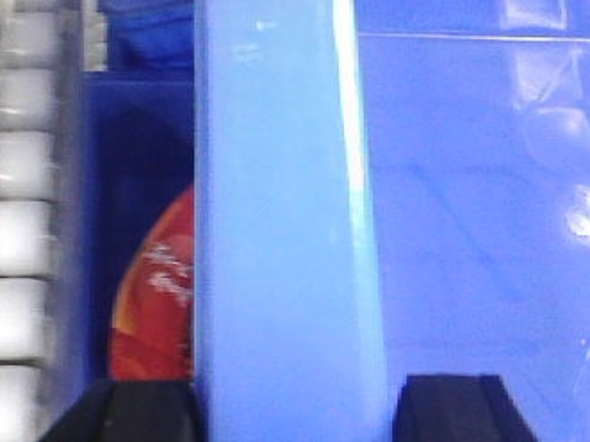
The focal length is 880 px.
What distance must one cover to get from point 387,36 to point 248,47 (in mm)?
219

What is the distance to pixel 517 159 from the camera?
1.038ft

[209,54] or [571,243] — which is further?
[571,243]

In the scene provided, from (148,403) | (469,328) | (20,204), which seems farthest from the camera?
(20,204)

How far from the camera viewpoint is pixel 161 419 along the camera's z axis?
0.093m

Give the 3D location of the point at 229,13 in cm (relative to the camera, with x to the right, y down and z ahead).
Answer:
(-0.8, -2.6, 10.9)

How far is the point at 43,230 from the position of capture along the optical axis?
378mm

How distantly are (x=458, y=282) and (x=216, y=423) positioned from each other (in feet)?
0.687

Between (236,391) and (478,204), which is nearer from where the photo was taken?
(236,391)

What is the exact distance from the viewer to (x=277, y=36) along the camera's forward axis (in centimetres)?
10.8

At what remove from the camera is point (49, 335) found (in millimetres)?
355

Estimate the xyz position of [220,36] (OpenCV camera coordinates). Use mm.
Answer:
(-9, -23, 110)

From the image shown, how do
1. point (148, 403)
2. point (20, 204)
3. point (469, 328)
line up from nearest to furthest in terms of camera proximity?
1. point (148, 403)
2. point (469, 328)
3. point (20, 204)

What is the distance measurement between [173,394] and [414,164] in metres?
0.224

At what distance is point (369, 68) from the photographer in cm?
31.6

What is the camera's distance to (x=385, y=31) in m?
0.319

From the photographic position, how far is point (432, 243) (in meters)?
0.301

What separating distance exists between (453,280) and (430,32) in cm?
9.2

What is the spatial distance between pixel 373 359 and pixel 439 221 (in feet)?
0.678

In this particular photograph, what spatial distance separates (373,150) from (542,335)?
0.275ft

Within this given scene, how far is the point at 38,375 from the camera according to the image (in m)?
0.345

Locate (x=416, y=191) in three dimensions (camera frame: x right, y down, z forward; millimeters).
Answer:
(42, -10, 307)

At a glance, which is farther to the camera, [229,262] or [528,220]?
[528,220]
